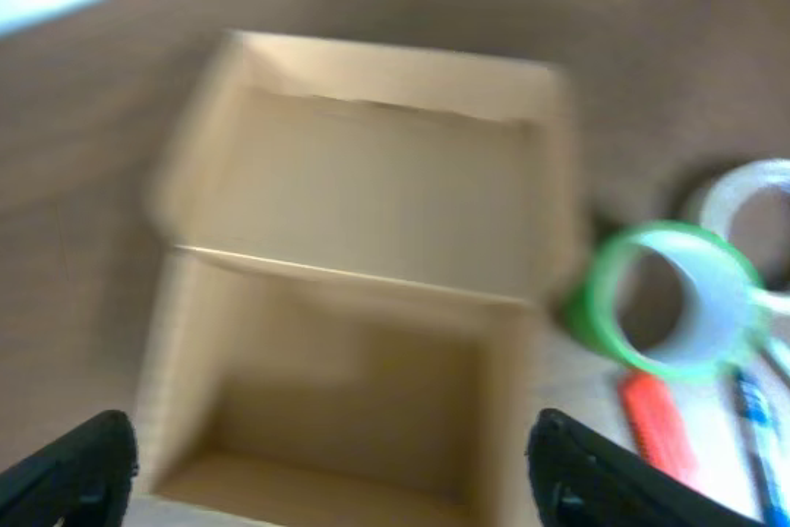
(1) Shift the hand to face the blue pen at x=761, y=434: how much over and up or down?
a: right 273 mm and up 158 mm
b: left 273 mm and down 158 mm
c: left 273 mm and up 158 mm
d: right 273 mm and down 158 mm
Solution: d
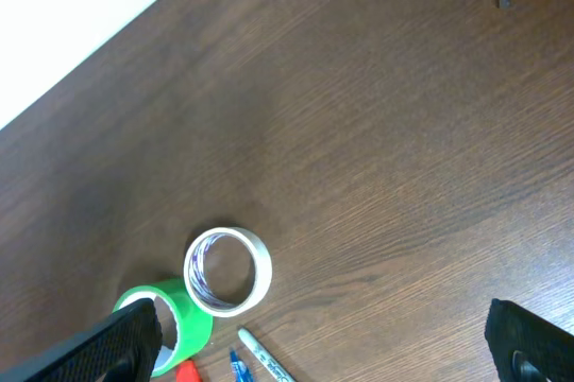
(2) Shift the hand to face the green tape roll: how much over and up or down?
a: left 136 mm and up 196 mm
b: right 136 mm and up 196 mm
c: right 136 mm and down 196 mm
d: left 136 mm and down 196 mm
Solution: d
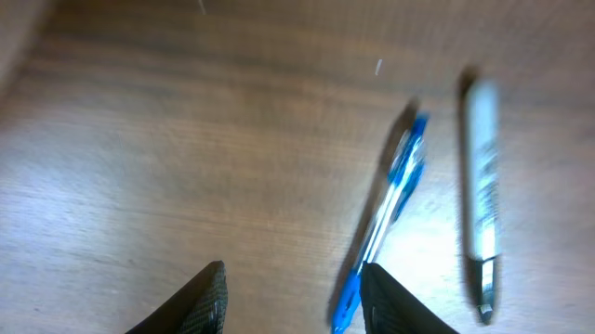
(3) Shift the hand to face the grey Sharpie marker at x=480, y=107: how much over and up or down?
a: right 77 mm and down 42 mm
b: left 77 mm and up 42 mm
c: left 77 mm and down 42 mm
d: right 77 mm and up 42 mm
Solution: d
